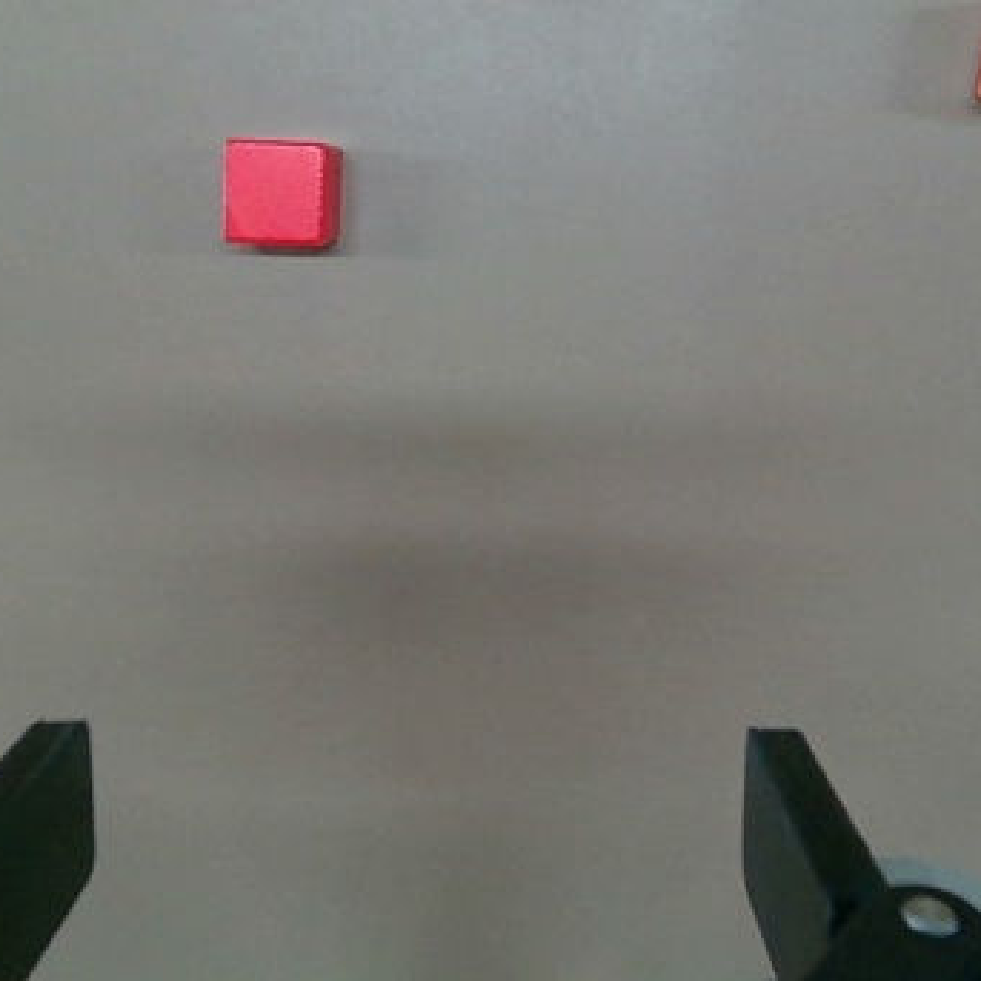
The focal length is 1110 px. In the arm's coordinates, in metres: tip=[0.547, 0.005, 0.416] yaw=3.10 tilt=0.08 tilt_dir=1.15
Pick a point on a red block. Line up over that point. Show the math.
Red block: pixel (284, 184)
Spot straight below the gripper: (497, 319)
Gap right in the image ≈ -0.098 m
Gap up in the image ≈ 0.073 m
Image right, in the arm's axes = (cos(yaw), sin(yaw)) = (cos(3.10), sin(3.10)) = (-0.999, 0.042)
Image up, in the arm's axes = (-sin(yaw), cos(yaw)) = (-0.042, -0.999)
Move = gap right × image right + gap up × image up = -0.098 × (-0.999, 0.042) + 0.073 × (-0.042, -0.999) = (0.095, -0.077) m
New position = tip + move = (0.547, 0.005) + (0.095, -0.077) = (0.642, -0.072) m
Length of the move = √(0.095² + (-0.077)²) = 0.122 m
Already lined up (within 0.02 m)? 0.122 ≥ 0.02, so no
